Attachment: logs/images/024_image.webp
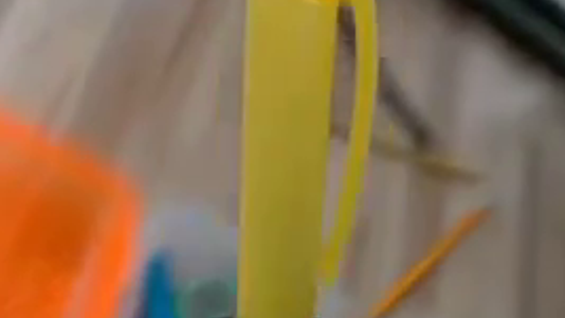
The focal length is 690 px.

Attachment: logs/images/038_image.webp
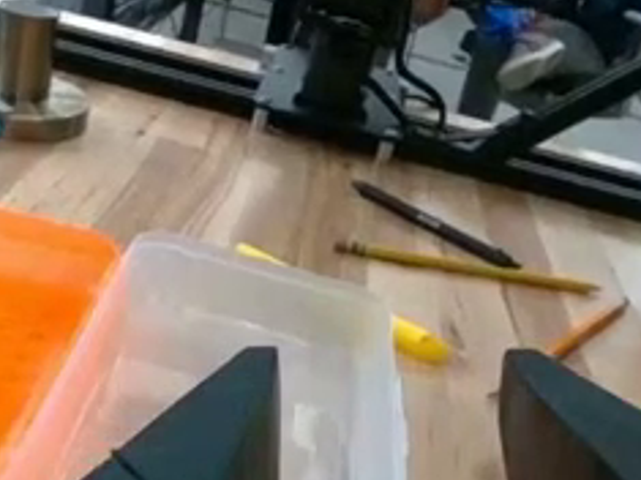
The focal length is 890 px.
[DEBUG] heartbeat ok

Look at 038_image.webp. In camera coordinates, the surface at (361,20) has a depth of 71 cm.
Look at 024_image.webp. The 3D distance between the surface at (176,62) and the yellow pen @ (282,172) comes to 38 cm.
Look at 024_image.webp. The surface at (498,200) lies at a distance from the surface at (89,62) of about 37 cm.
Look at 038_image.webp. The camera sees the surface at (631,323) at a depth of 58 cm.
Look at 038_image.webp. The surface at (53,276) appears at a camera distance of 44 cm.
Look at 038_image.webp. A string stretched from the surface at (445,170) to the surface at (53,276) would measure 41 cm.
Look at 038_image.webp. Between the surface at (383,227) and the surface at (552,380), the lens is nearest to the surface at (552,380).
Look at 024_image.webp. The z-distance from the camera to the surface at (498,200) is 61 cm.
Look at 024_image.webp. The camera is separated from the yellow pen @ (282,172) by 9 cm.
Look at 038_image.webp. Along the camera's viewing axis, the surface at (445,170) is 76 cm out.
